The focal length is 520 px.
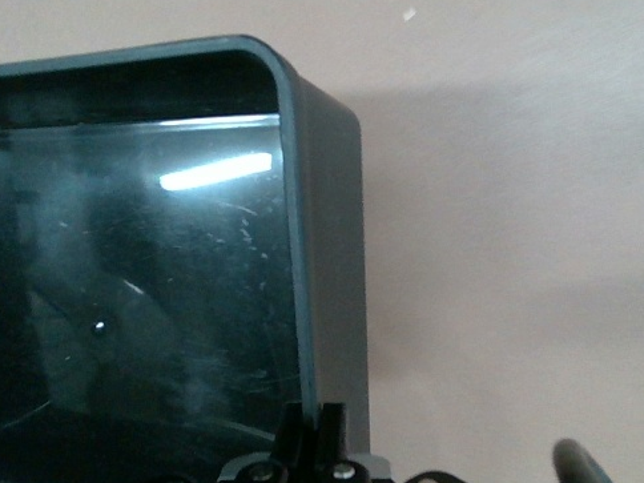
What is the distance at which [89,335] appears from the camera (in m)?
0.283

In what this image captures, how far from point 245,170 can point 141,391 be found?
0.454 ft

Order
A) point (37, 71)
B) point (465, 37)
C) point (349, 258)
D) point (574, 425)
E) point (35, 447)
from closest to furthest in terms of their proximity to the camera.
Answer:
point (37, 71)
point (349, 258)
point (465, 37)
point (574, 425)
point (35, 447)

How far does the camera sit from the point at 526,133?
0.259 m

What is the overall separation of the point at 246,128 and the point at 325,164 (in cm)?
9.0

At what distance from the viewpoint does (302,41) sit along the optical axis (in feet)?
0.891

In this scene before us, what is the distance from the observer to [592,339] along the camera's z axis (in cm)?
27.1

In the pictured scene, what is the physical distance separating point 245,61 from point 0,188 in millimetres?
201

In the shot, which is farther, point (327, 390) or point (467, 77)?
point (467, 77)

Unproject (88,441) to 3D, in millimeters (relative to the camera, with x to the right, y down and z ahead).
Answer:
(-133, 114, 298)

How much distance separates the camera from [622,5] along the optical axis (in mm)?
241

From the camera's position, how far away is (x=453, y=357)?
28.7 cm

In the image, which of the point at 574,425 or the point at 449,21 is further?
the point at 574,425

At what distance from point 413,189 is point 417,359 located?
97 millimetres

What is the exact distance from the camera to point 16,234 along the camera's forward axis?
278 mm

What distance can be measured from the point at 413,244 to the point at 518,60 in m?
0.108

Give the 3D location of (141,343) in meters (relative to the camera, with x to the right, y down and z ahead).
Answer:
(-0.094, 0.054, 0.275)

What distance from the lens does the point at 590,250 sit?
10.37 inches

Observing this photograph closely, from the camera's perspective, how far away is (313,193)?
138 mm

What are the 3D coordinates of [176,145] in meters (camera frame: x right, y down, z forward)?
(-0.067, -0.044, 0.240)

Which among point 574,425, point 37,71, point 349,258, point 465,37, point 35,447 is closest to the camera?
point 37,71

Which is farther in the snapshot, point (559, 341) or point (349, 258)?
point (559, 341)

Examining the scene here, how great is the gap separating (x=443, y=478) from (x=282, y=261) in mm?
143
